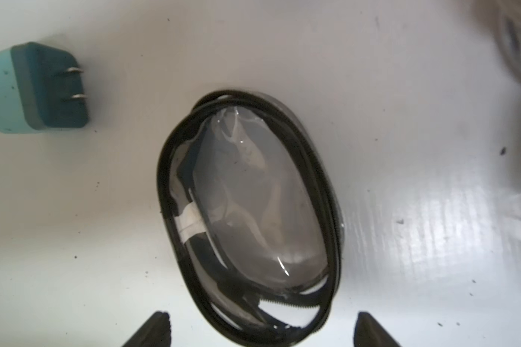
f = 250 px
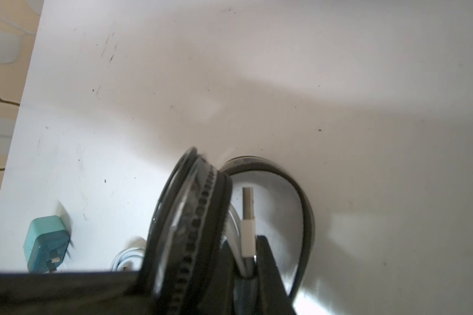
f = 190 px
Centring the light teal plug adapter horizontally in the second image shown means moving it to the right.
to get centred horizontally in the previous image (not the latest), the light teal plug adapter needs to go right.
